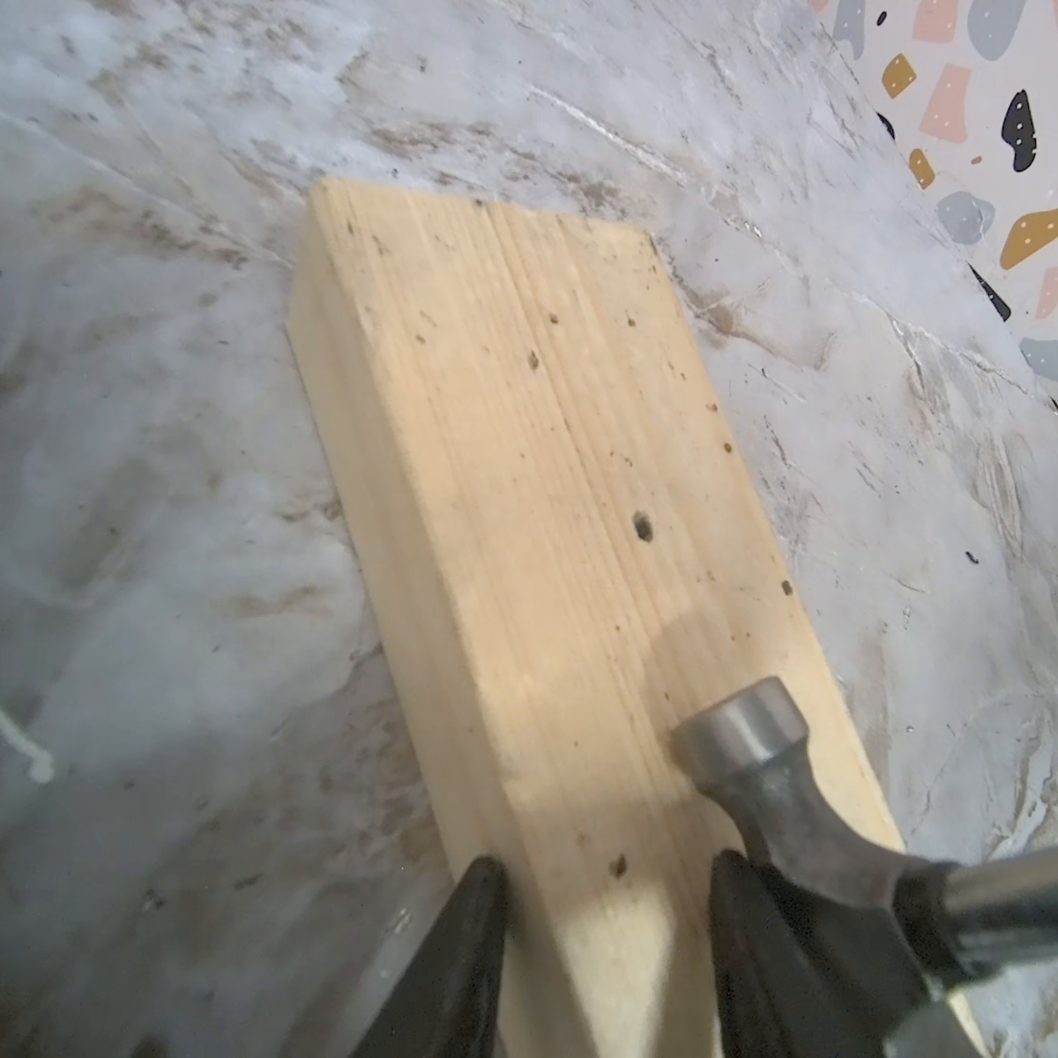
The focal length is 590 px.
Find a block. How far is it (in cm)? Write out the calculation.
Position in the image: (547, 513)
Opposite edges: (480, 200), (711, 976)
Apparent size = sqrt((711 - 480)^2 + (976 - 200)^2) = 810 px
True size ≈ 13.4 cm
Depth = focal length * true size / apparent size = 590 * 13.4 / 810 = 9.8 cm
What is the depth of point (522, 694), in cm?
8.9
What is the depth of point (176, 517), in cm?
10.7
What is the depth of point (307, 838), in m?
0.102
